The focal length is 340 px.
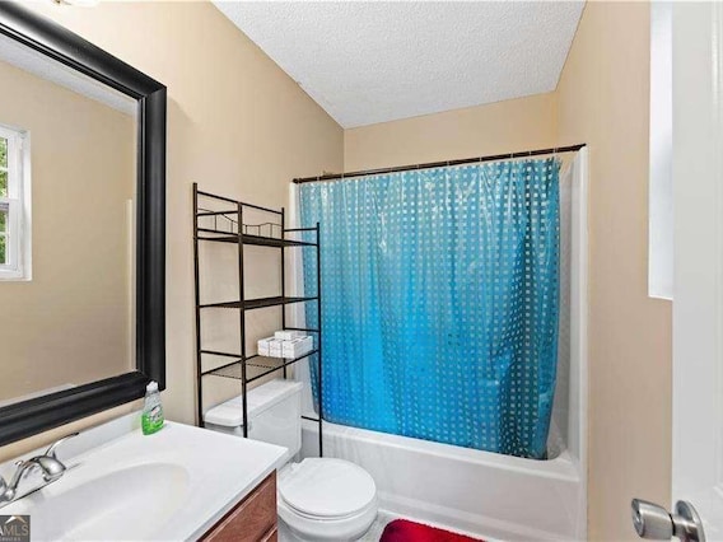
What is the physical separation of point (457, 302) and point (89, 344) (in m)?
1.50

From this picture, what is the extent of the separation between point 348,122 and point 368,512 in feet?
8.25

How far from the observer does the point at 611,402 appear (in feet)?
4.02

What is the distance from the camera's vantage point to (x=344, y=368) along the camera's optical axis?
1972 mm

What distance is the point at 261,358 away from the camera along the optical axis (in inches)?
70.9

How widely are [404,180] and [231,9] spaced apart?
1119 millimetres

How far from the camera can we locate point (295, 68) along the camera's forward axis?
6.47ft

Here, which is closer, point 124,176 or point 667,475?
point 667,475

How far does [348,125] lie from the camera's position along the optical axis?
2.74m

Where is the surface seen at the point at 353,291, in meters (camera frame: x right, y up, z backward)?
(-0.05, -0.12, -1.95)

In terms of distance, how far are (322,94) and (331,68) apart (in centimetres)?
31

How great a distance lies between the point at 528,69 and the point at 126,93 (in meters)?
2.05

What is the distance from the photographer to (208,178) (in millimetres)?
1466

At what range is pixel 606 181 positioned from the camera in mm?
1274

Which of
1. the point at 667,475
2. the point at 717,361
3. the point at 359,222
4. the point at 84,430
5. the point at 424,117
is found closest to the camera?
the point at 717,361

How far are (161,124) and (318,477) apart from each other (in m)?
1.53

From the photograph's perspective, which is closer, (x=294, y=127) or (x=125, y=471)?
(x=125, y=471)

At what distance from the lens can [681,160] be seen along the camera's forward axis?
471 mm

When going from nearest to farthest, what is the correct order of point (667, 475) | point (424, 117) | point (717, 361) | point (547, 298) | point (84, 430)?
1. point (717, 361)
2. point (667, 475)
3. point (84, 430)
4. point (547, 298)
5. point (424, 117)

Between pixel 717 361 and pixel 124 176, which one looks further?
pixel 124 176

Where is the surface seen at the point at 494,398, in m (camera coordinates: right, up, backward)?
(0.66, -0.63, -1.71)

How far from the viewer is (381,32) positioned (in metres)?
1.67

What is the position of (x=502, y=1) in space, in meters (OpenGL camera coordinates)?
(0.61, 1.18, -1.51)
